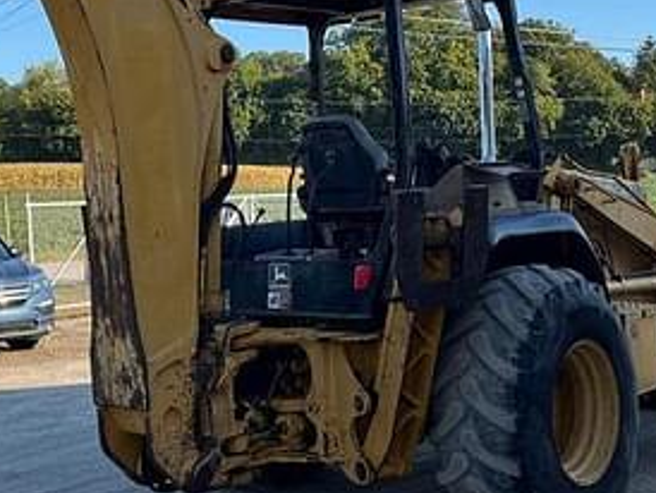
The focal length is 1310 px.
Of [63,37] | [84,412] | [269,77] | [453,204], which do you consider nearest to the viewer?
[63,37]

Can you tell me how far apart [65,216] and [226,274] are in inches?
734

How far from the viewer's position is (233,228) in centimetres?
638

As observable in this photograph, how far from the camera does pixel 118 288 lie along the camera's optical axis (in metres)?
5.16

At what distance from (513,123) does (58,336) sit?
10.8 m

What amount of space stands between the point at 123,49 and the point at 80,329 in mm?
13052

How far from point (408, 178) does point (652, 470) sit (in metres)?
2.60

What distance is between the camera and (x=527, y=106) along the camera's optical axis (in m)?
7.12

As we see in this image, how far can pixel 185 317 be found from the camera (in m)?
5.37

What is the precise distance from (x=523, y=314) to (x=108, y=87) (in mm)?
2151

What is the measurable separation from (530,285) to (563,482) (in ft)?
2.87

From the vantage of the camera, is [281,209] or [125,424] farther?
[281,209]

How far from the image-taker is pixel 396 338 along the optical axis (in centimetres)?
580

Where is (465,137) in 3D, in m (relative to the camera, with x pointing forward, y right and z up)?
(6.89, 0.72, 0.57)

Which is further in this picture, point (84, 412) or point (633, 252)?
point (84, 412)

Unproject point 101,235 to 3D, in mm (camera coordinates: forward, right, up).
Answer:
(5165, -902, 42)

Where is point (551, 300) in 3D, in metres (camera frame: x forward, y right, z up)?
(6.05, 1.01, -0.24)

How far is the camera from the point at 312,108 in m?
7.22

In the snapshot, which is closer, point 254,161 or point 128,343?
point 128,343

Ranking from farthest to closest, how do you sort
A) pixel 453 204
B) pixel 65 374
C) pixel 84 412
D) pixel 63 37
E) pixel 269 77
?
pixel 65 374 > pixel 84 412 > pixel 269 77 > pixel 453 204 > pixel 63 37

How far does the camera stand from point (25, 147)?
69.3 meters

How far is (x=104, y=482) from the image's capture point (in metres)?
7.72

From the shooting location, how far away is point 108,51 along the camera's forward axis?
16.4ft
